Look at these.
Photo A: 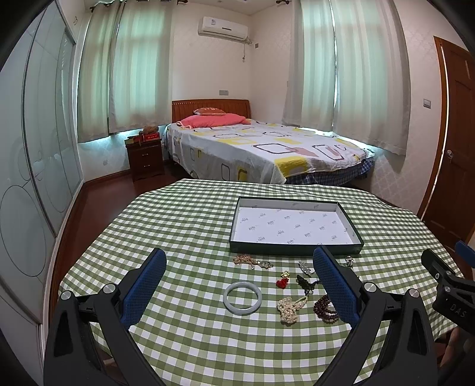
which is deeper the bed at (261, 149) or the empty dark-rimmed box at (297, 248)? the bed
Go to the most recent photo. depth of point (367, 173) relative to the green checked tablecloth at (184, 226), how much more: 1.12 m
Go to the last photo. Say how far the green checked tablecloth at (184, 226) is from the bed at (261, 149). 0.69 m
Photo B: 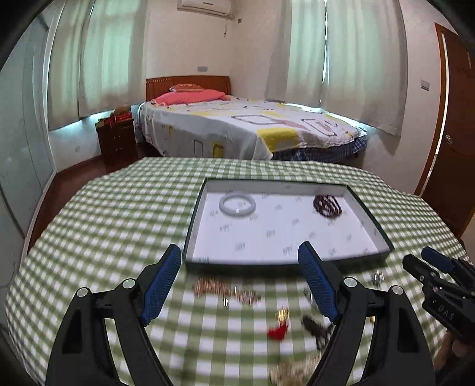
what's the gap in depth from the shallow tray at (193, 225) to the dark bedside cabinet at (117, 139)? 1.35 m
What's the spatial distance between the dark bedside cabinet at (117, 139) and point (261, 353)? 2.20 m
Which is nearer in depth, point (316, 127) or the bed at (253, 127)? the bed at (253, 127)
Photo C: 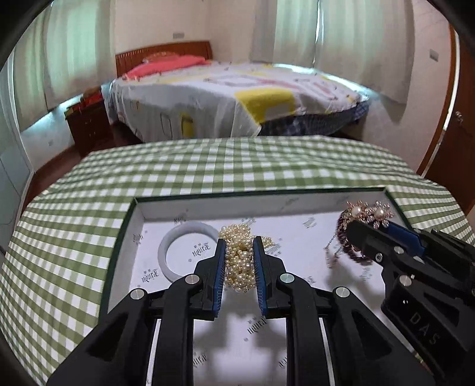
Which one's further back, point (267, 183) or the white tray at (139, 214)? point (267, 183)
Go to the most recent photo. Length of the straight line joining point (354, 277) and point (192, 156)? 0.30 m
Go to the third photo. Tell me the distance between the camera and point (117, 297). 0.12 m
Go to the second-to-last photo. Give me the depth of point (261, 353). 0.14 m
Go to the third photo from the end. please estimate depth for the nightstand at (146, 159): 2.01 m
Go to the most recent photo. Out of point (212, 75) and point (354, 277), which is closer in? point (354, 277)
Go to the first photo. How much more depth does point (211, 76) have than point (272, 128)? 0.39 m
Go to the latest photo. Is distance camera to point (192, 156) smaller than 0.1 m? no
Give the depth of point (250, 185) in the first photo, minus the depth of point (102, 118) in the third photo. -0.59 m
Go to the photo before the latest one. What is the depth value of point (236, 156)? 0.71 m
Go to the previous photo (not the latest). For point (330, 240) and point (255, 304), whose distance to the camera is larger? point (330, 240)
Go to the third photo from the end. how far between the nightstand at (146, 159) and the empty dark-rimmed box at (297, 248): 2.17 m
